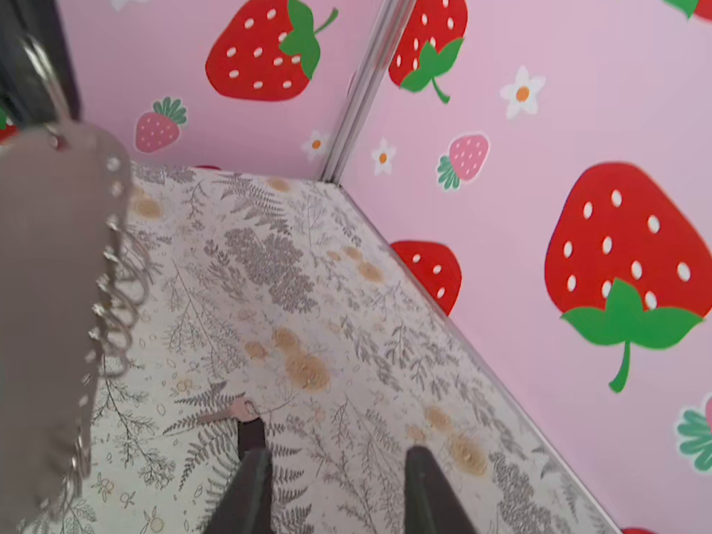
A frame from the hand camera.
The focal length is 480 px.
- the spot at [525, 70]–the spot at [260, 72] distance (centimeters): 39.5
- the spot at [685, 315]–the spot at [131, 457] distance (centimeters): 50.4
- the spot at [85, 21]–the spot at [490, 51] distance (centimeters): 54.1
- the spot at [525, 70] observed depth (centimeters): 60.7
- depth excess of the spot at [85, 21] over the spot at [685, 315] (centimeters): 8.5
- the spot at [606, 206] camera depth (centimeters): 53.8
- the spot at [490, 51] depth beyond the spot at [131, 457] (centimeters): 29.1
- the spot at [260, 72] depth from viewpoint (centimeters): 72.6
